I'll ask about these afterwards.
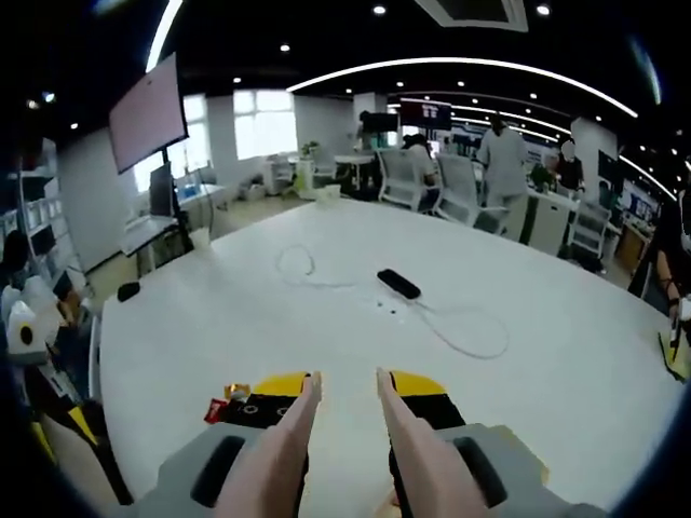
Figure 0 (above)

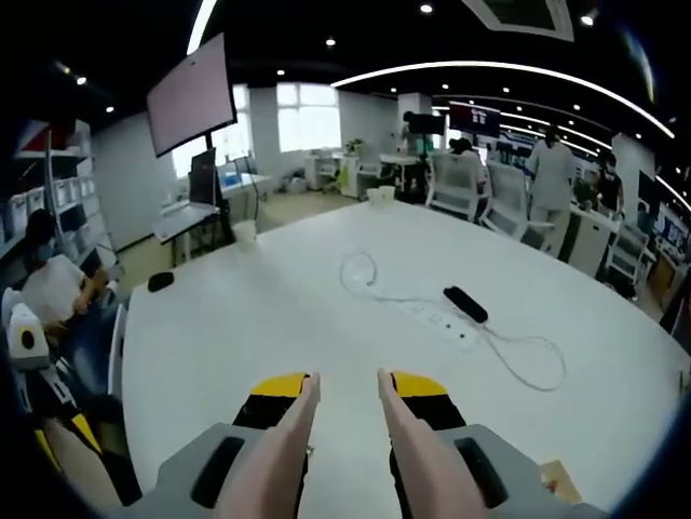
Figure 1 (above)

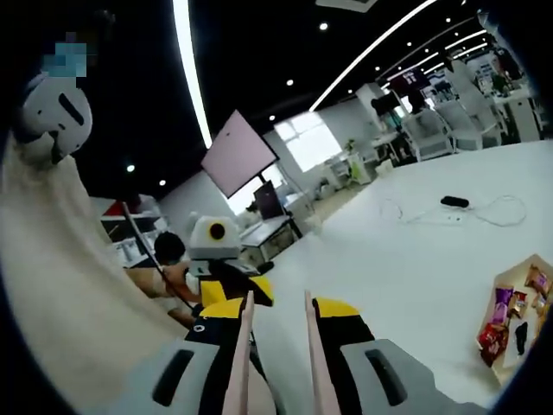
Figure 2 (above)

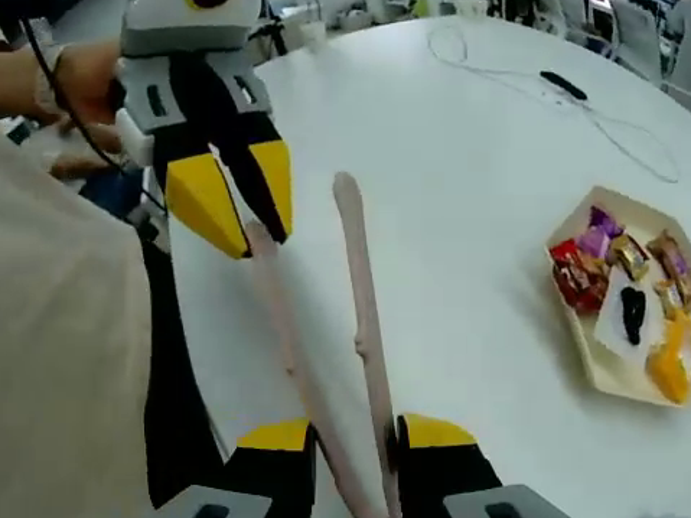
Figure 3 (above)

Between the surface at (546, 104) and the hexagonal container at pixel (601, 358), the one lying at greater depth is the surface at (546, 104).
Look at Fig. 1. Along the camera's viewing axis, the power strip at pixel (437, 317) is 41 centimeters out.
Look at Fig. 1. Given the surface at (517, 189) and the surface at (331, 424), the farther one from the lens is the surface at (517, 189).
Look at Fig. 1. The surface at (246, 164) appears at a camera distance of 390 centimeters.
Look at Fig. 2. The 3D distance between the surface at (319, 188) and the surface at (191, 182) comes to 357 centimeters.
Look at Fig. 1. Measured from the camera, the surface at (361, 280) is 53 centimeters away.
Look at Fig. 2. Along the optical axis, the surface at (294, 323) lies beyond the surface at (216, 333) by 34 centimeters.
